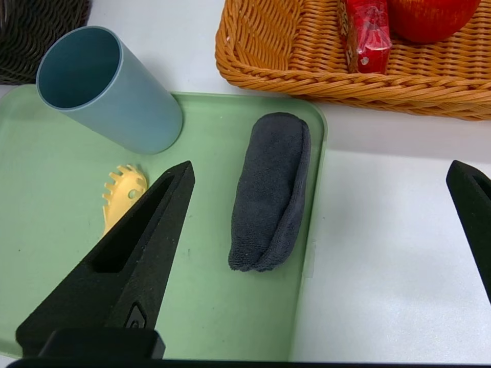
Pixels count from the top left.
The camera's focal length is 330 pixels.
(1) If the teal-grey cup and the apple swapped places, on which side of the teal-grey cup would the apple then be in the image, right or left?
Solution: left
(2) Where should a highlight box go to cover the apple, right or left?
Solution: right
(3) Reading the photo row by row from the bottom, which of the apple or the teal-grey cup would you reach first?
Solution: the teal-grey cup
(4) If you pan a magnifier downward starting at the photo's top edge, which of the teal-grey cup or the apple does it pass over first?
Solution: the apple
